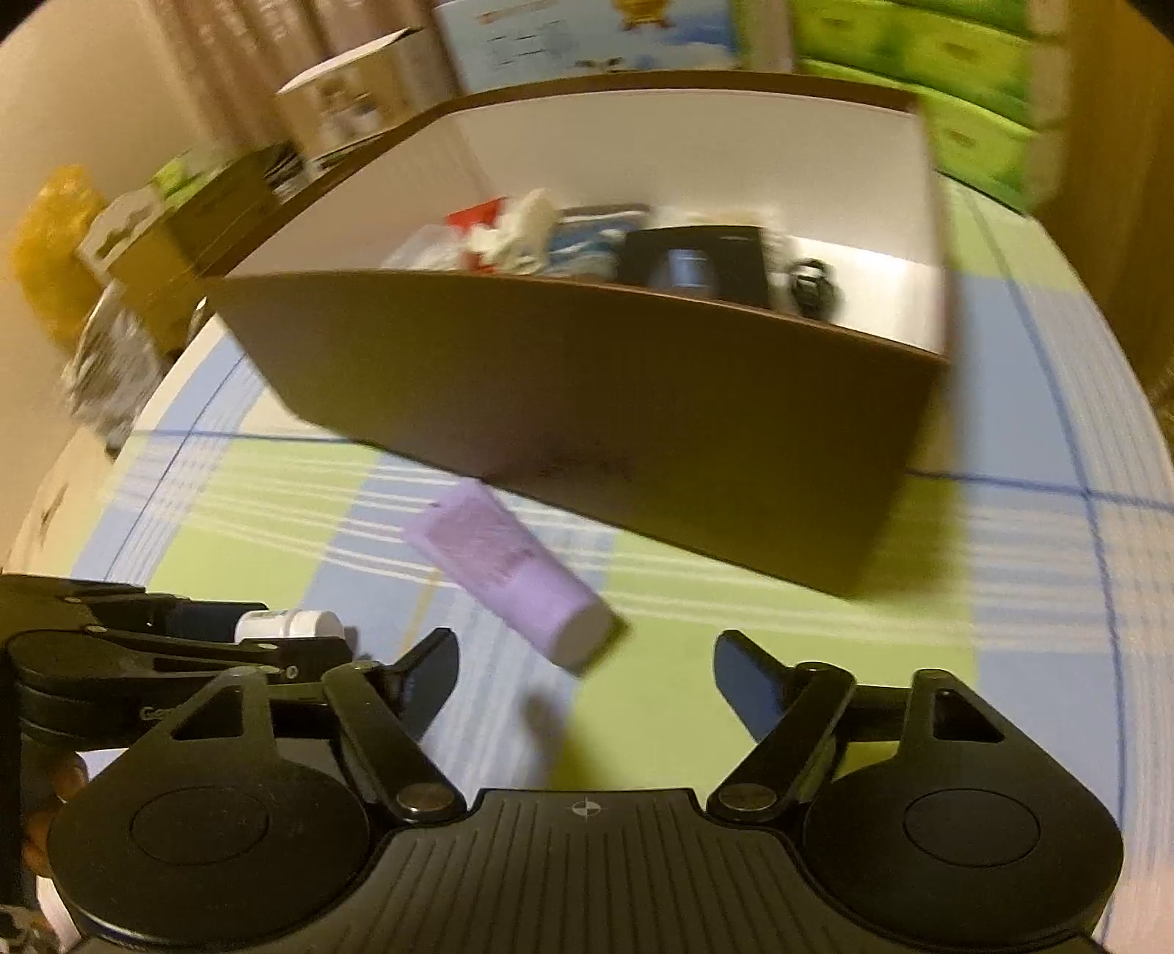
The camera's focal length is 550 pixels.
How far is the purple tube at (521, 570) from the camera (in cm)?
20.5
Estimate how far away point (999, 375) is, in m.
0.223
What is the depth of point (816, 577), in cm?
18.2
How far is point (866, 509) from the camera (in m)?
0.139
